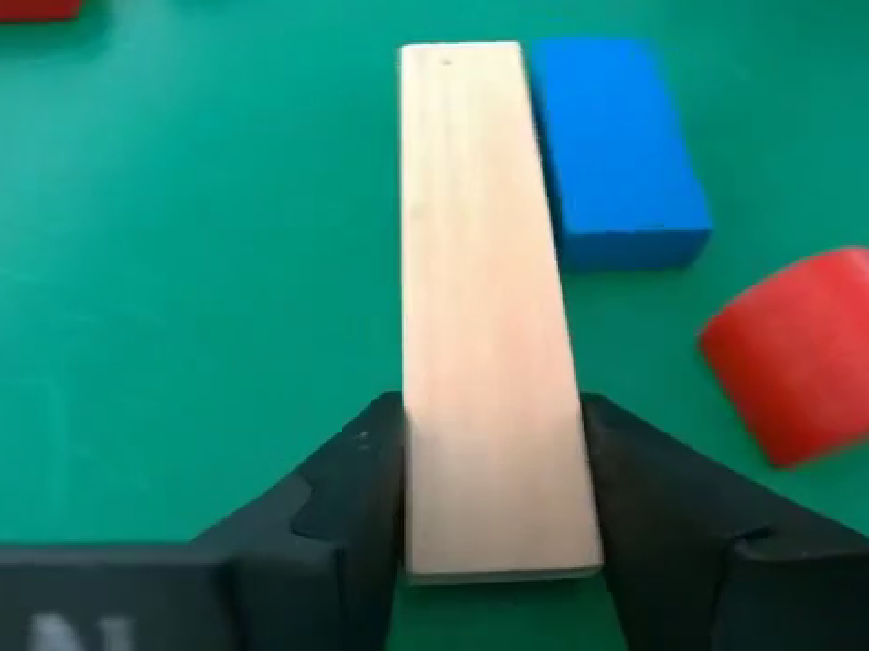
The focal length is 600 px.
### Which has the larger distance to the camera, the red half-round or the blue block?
blue block

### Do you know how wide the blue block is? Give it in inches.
1.1

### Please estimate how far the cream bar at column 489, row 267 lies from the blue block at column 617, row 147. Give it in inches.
1.6

